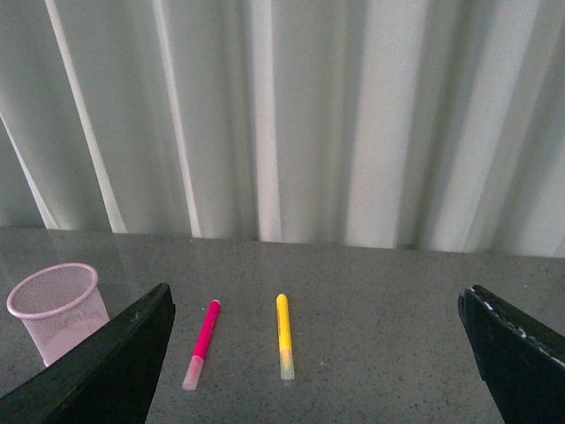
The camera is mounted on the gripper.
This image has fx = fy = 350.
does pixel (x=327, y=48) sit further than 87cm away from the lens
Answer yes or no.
no
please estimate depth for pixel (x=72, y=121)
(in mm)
Seen from the camera, pixel (x=72, y=121) lies at a depth of 608mm.
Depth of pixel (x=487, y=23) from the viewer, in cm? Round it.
The depth of pixel (x=487, y=23) is 46cm.
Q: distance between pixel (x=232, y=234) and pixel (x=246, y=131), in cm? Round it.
The distance from pixel (x=232, y=234) to pixel (x=246, y=131) is 21cm.
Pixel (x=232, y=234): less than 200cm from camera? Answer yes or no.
yes
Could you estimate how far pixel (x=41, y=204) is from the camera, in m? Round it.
Pixel (x=41, y=204) is at a depth of 0.67m.
